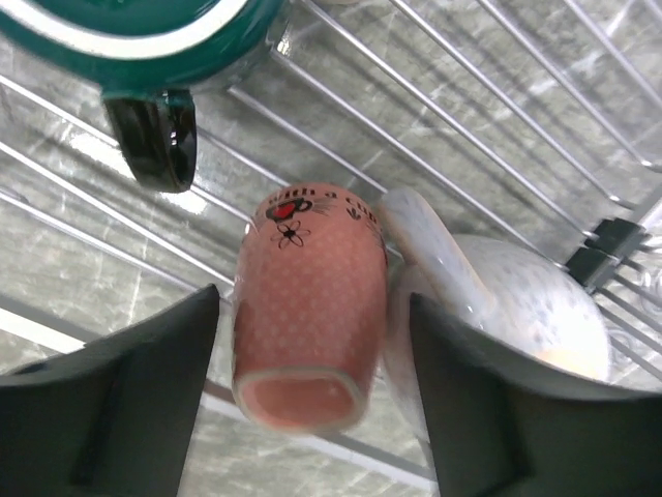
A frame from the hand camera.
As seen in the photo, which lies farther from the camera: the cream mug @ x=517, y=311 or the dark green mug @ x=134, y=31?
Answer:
The cream mug.
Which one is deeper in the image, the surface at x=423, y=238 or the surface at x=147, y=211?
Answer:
The surface at x=147, y=211.
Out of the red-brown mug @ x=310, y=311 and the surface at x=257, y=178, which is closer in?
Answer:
The red-brown mug @ x=310, y=311.
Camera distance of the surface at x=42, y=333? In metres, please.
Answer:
0.151 m.
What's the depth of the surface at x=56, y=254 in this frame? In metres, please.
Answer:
0.234 m.
